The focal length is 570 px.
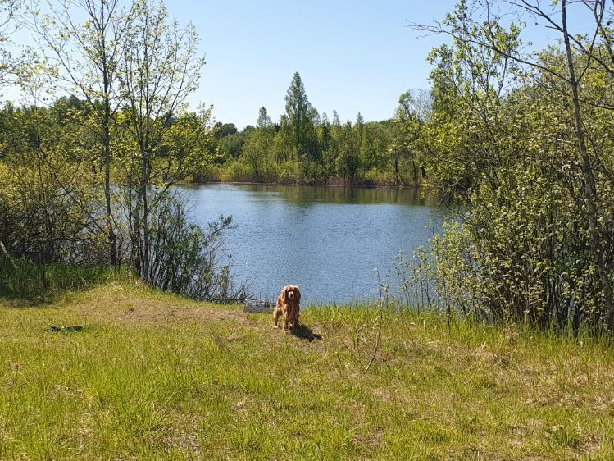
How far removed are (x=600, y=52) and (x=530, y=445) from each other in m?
5.29

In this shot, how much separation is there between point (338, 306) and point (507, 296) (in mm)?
3332

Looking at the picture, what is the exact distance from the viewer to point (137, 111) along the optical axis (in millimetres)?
14058

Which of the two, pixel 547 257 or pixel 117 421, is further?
pixel 547 257

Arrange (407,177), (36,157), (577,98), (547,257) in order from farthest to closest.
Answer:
(407,177)
(36,157)
(547,257)
(577,98)

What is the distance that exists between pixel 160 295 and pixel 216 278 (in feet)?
10.4

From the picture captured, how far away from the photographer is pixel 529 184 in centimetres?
829

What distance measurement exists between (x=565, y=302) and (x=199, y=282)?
9.03 m

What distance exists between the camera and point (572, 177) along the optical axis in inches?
292

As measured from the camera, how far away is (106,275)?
1286 cm

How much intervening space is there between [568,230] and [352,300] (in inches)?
257

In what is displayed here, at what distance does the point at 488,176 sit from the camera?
30.1 feet

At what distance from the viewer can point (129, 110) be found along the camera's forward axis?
45.8ft

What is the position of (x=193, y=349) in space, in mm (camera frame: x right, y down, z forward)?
(-1380, 1452, 7075)

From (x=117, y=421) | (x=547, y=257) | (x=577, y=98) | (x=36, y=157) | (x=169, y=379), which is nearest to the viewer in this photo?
(x=117, y=421)

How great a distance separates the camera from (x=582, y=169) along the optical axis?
7.07 meters

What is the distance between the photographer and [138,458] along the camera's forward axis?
13.6 ft

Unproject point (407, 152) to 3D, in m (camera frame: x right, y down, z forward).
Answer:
(2.32, -1.78, 13.06)

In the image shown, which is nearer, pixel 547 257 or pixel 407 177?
pixel 547 257

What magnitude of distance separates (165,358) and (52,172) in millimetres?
9512

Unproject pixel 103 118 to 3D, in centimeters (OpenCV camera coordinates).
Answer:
(-489, -270, 1403)

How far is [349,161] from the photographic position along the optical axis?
69094 mm
